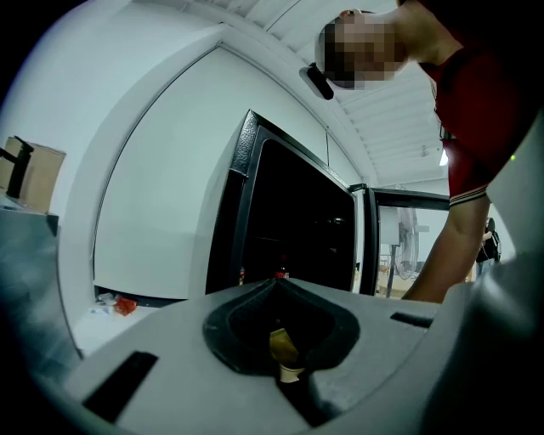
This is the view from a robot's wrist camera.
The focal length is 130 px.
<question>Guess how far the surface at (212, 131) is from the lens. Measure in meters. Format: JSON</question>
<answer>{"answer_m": 0.678}</answer>
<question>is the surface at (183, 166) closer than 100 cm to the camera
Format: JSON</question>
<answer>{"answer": true}</answer>
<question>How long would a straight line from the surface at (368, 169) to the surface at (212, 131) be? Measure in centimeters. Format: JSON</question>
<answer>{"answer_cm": 318.5}</answer>
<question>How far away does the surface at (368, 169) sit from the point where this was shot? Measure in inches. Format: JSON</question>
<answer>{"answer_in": 96.7}</answer>
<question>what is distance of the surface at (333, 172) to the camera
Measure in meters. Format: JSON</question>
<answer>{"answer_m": 0.287}</answer>
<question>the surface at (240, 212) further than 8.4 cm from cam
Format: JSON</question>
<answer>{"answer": true}</answer>
